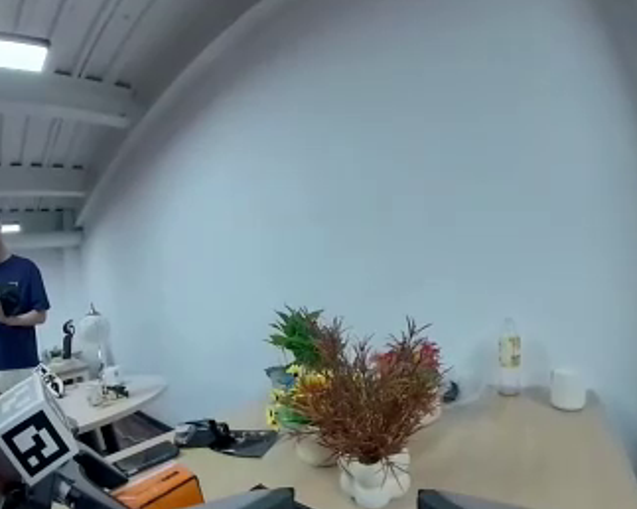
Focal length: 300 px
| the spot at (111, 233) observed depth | 277.6 cm |
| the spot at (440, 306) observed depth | 88.2 cm |
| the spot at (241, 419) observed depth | 72.5 cm |
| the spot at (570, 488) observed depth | 24.6 cm |
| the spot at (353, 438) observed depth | 33.0 cm |
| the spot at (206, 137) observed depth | 174.5 cm |
